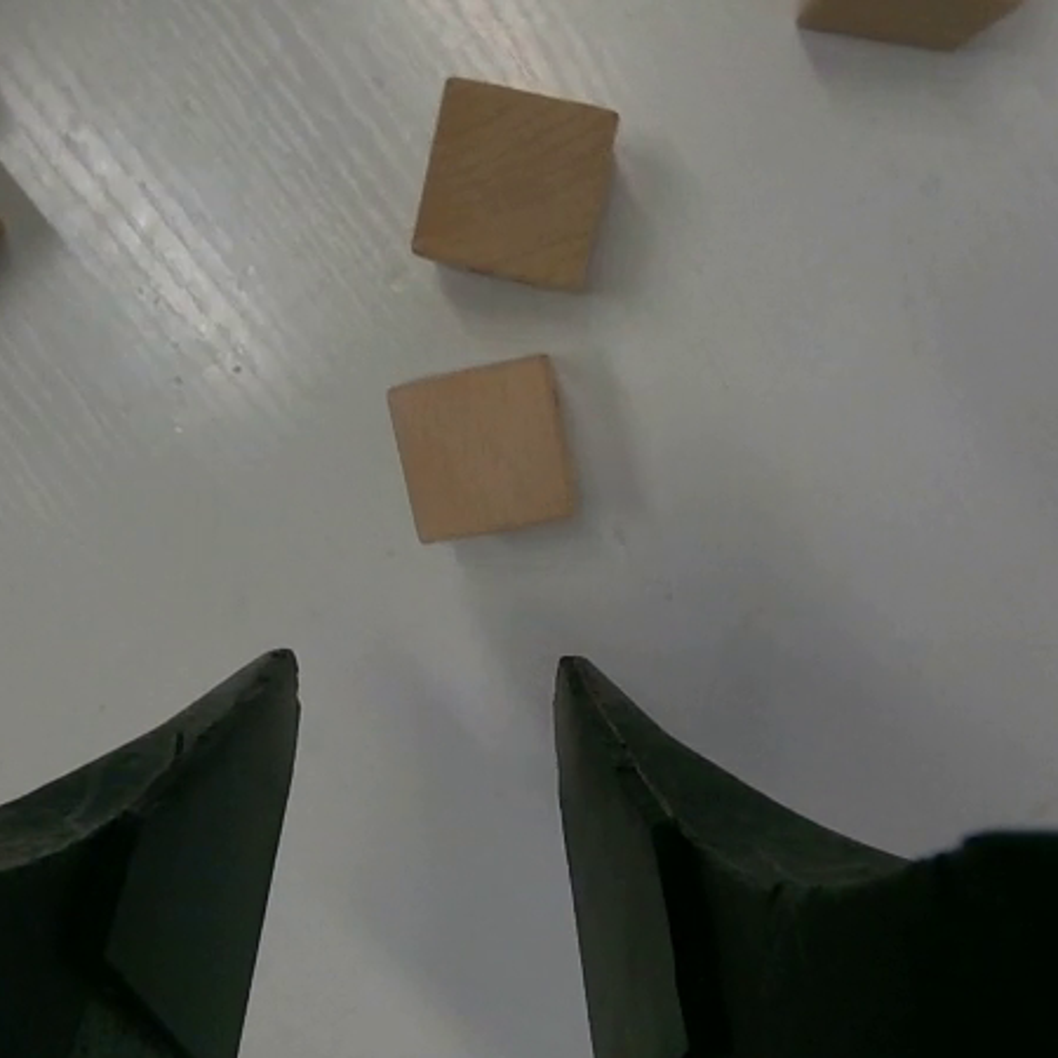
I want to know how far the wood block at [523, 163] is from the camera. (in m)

0.155 meters

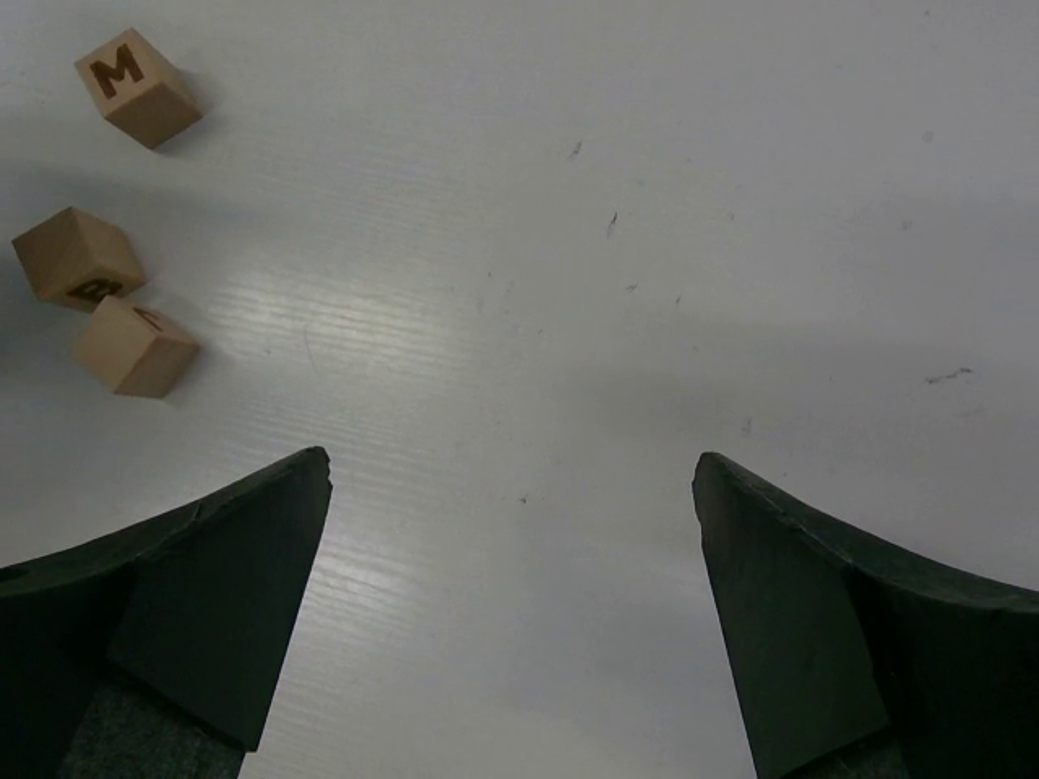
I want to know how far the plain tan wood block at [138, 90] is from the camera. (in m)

0.261 meters

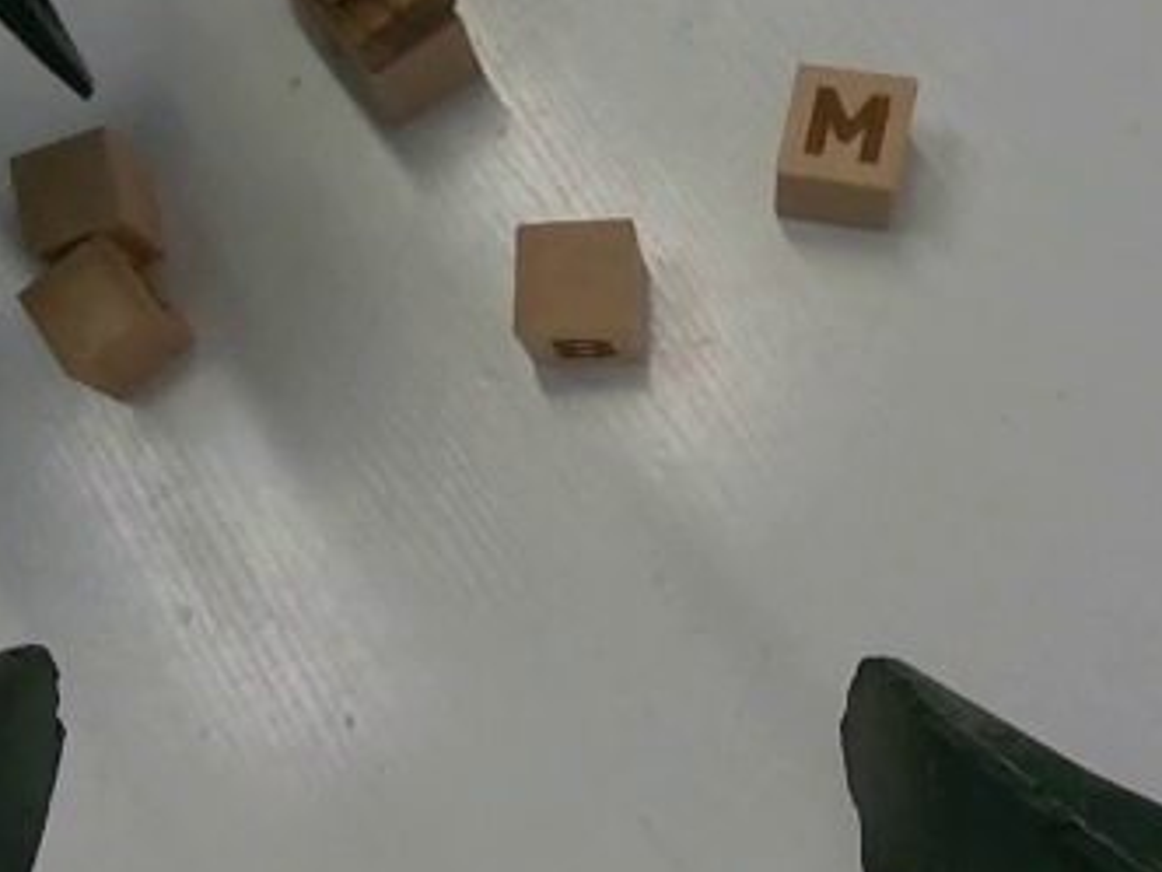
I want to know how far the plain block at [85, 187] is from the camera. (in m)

0.375 meters

